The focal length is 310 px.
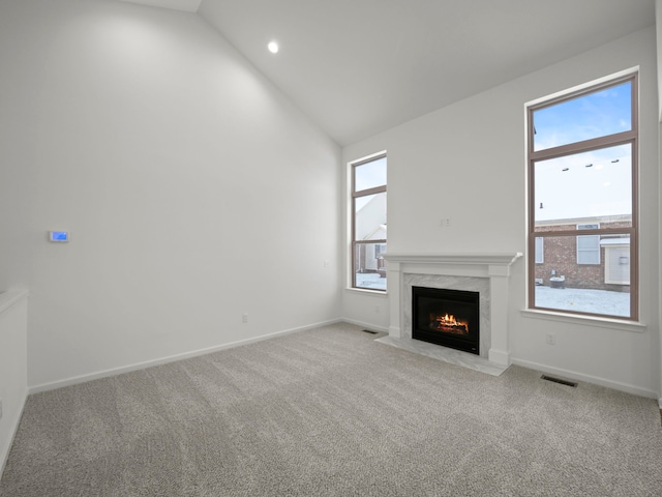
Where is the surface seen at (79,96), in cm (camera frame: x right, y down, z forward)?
(-252, -151, 311)

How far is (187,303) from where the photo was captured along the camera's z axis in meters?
3.79

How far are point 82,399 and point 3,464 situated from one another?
89cm

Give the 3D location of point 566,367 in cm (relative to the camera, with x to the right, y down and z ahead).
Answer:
(236, 119, 312)

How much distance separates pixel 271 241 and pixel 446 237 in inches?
96.2

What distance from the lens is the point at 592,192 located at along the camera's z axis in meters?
3.09

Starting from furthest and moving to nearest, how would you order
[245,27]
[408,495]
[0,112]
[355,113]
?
1. [355,113]
2. [245,27]
3. [0,112]
4. [408,495]

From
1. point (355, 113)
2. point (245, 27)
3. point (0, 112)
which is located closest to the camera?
point (0, 112)

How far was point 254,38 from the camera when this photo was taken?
4020mm

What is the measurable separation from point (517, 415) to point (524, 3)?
3489mm

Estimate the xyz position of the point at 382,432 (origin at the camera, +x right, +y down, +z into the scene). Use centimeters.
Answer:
(36, 131, 221)

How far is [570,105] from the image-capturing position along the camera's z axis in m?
3.23

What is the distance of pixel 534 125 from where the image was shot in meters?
3.47

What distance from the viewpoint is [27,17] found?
9.50 ft

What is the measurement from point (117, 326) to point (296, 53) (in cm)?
389

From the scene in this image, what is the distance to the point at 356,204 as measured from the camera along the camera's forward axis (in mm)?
5602

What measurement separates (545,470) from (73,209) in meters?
4.35

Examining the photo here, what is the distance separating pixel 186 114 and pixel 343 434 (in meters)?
3.82

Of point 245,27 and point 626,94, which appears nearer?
point 626,94

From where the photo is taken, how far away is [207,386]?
9.82 ft

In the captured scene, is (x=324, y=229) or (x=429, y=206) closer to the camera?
(x=429, y=206)

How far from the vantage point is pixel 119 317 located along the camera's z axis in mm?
3318

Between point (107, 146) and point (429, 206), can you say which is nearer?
point (107, 146)
